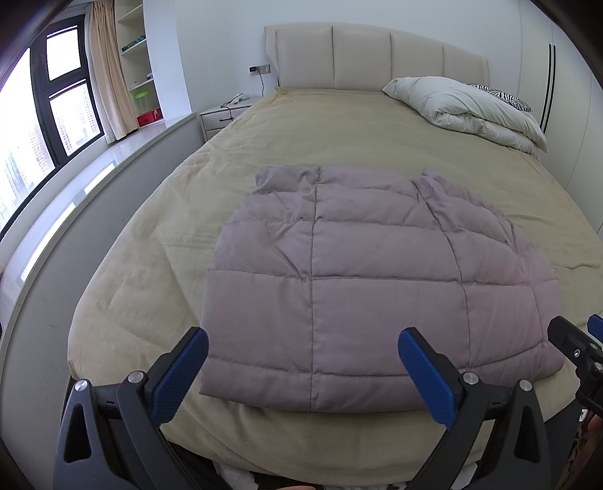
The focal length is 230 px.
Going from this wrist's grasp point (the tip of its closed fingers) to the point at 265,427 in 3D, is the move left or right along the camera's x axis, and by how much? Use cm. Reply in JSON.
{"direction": "left", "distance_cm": 3.6}

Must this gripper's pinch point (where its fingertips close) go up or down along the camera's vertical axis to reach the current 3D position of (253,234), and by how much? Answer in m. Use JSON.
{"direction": "up", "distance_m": 0.067}

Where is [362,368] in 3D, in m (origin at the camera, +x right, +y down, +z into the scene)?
(0.052, 0.093, 0.180)

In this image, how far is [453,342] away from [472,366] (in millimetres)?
37

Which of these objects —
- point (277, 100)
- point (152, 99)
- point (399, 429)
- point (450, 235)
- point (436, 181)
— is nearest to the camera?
point (399, 429)

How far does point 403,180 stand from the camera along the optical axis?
35.0 cm

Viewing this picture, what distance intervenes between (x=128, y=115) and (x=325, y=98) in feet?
5.776

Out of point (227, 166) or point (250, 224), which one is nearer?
point (250, 224)

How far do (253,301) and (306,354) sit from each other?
0.073 meters

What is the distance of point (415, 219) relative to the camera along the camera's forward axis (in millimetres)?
268

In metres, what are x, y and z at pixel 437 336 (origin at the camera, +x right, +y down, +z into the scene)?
(0.126, 0.070, 0.180)

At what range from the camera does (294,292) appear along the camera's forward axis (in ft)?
0.741

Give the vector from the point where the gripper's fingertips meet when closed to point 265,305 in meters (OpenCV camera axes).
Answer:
(-0.035, 0.009, 0.088)

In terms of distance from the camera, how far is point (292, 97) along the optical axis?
1.182 m

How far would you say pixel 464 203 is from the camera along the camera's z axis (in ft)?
0.904

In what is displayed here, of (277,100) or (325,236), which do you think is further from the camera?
(277,100)

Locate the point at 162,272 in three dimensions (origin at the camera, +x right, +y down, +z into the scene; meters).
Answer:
(-0.223, 0.019, 0.320)

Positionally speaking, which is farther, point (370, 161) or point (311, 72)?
point (311, 72)

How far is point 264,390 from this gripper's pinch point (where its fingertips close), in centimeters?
10.1

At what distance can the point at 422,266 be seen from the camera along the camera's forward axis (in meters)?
0.220

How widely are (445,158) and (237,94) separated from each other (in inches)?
72.17

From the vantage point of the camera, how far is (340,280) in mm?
224

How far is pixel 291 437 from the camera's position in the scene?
7.06 inches

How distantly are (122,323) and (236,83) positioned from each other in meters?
2.080

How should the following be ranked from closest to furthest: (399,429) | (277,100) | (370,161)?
(399,429) → (370,161) → (277,100)

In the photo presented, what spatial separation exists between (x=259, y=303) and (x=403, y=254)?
0.158 m

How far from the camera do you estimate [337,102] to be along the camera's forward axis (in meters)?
1.045
